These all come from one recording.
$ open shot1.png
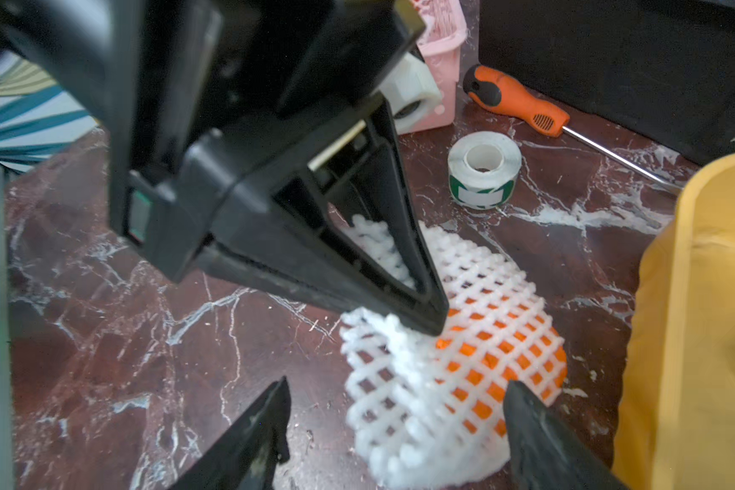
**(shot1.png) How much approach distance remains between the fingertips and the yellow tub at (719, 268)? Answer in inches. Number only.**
3.4

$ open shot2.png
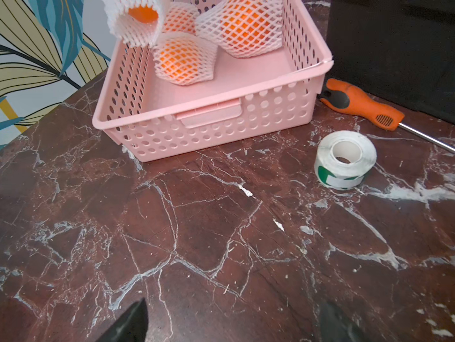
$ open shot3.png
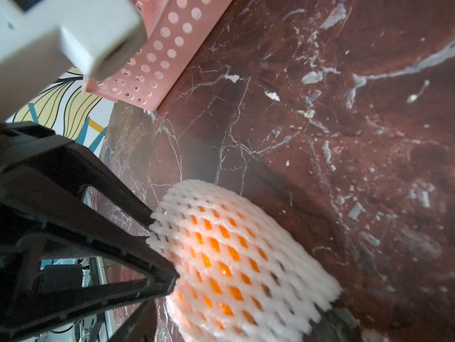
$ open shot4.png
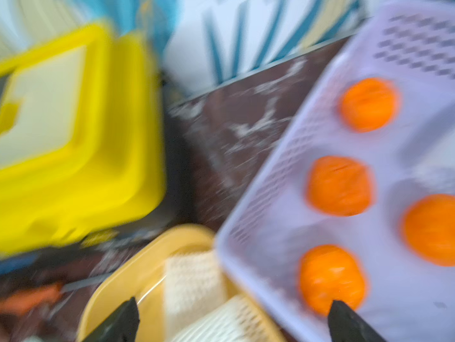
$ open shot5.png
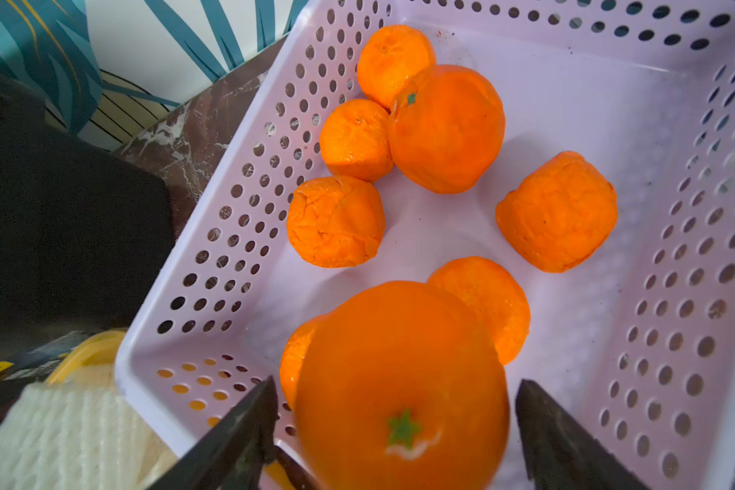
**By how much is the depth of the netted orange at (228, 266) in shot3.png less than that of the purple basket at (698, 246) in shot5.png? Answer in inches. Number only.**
1.6

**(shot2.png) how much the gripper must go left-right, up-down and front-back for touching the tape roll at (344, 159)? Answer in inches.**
4.6 right; 0.5 up; 6.1 forward

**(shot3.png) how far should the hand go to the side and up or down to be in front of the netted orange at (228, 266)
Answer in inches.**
0.1 left; 0.6 up

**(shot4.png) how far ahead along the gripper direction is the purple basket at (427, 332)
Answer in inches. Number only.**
2.5

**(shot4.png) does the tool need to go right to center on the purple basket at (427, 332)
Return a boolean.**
True

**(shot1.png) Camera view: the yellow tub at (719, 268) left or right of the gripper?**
right

